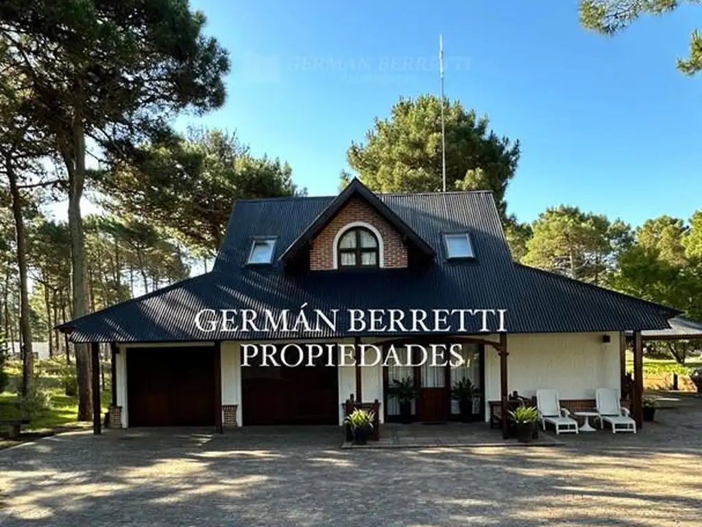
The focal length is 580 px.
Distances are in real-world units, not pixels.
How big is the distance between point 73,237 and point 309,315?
28.0ft

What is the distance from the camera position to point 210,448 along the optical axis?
1174 cm

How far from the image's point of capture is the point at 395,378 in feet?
47.0

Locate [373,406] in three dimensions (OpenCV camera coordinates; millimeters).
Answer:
(467, 2996, 12148)

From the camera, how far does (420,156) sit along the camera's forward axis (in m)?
28.3

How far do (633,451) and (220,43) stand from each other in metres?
15.3

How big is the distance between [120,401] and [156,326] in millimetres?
2750

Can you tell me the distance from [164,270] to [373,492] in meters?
39.7

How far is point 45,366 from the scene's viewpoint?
35.1 m

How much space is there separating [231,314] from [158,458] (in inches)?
145

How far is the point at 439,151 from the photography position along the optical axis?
1094 inches

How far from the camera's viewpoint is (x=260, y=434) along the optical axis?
1314 cm

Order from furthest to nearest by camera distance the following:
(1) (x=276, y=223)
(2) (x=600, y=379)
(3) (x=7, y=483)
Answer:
1. (1) (x=276, y=223)
2. (2) (x=600, y=379)
3. (3) (x=7, y=483)

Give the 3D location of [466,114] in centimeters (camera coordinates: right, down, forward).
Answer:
(571, -738, 2867)

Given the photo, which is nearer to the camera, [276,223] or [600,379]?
[600,379]

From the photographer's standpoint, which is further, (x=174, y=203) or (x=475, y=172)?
(x=475, y=172)

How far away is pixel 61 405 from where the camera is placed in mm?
20391

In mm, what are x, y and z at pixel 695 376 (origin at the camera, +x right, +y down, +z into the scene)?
(12183, 3988, 20500)

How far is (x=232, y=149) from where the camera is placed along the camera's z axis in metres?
29.5

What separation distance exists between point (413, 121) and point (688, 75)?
19299mm

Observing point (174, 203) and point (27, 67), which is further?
point (174, 203)

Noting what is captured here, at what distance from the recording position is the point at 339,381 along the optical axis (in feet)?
46.8

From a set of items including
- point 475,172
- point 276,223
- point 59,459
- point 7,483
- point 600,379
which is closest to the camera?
point 7,483
